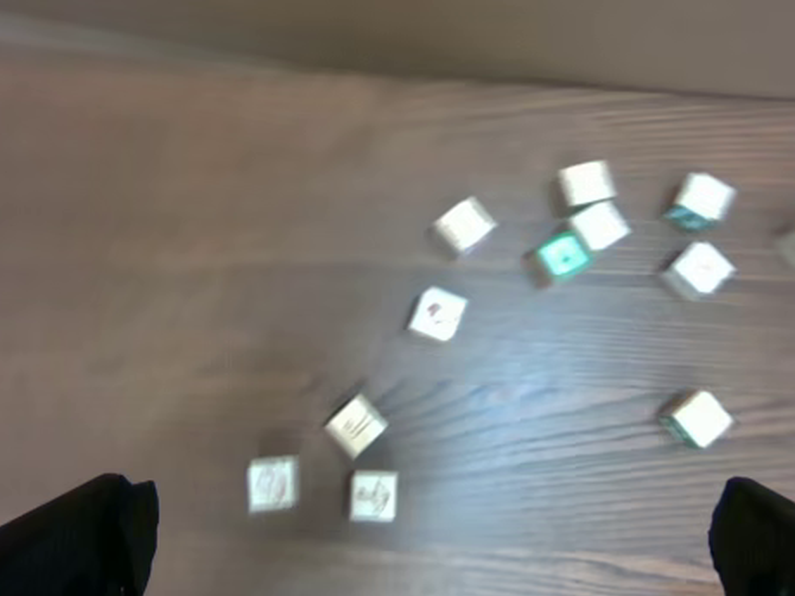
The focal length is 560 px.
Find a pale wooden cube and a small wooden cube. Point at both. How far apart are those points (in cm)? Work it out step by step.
Pale wooden cube: pixel (273, 472), depth ≈ 38.5 cm
Small wooden cube: pixel (372, 507), depth ≈ 38.2 cm
Offset in the image plane ≈ 7.1 cm
Depth offset = 38.5 − 38.2 = 0.3 cm
Distance = √(offset in the image plane² + depth offset²) = √(7.1² + 0.3²) = 7.1 cm
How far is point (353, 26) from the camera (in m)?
0.439
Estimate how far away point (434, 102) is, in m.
0.471
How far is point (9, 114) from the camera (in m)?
0.459
